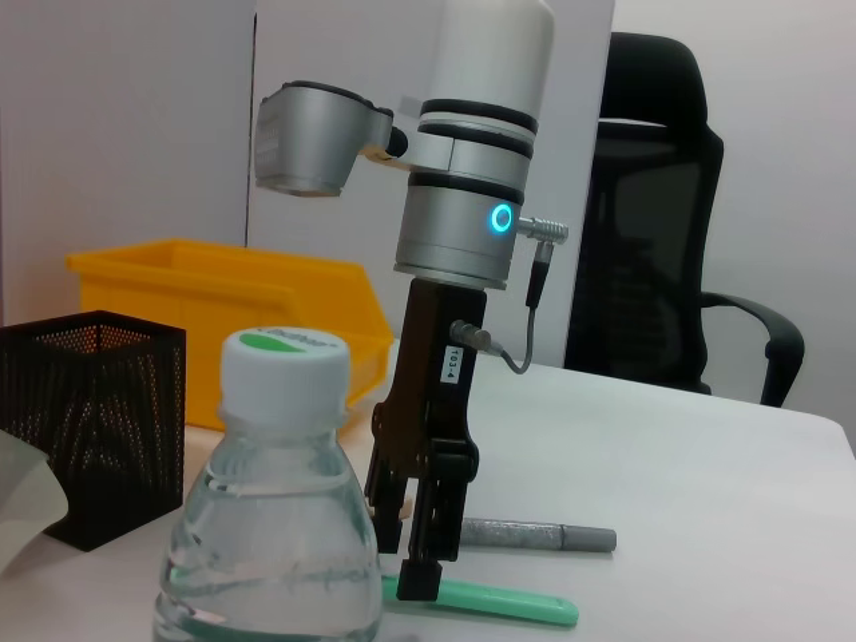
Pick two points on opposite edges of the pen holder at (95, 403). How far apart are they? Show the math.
Physical size ~ 14.2 cm
Edge pixels: (92, 312), (92, 549)
Apparent size = 549 - 312 = 237 px
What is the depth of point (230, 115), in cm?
91.4
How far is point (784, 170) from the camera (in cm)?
233.0
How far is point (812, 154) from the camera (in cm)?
230.5
